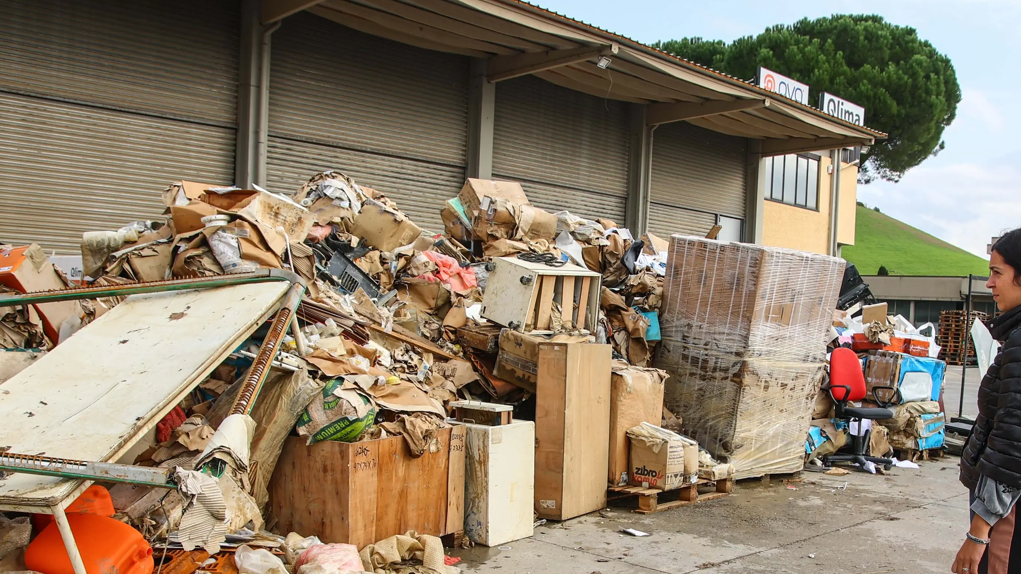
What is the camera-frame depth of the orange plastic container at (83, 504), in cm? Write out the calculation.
Edge pixels: (30, 518), (111, 497)
Physical size parallel to the image plane: about 35.8 cm
Apparent size = sqrt((111 - 30)^2 + (518 - 497)^2) = 84 px
Focal length: about 920 px
Distance = focal length * physical size / apparent size = 920 * 35.8 / 84 = 392.1 cm
